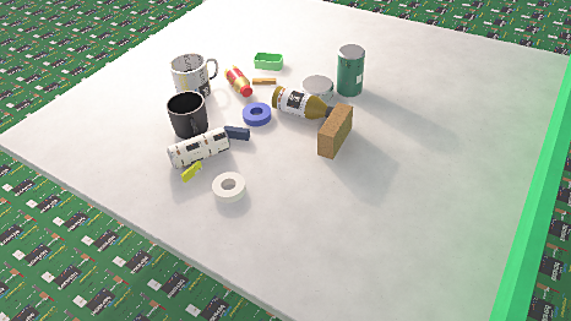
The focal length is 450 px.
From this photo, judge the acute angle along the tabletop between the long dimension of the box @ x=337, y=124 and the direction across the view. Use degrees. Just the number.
63

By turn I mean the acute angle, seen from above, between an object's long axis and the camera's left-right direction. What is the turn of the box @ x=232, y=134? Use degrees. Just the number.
14

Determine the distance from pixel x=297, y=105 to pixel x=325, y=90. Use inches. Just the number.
3.9

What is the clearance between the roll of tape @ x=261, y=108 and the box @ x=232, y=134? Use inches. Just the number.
1.4

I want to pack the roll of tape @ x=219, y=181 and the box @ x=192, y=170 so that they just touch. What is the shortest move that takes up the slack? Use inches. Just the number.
2.2

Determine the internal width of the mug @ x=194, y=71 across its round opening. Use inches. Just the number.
3.4

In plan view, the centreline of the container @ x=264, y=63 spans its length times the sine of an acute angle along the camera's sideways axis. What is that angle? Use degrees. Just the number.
73

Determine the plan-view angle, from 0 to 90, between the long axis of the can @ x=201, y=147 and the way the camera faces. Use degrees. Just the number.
65

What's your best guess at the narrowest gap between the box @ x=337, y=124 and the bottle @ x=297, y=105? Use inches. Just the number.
0.5

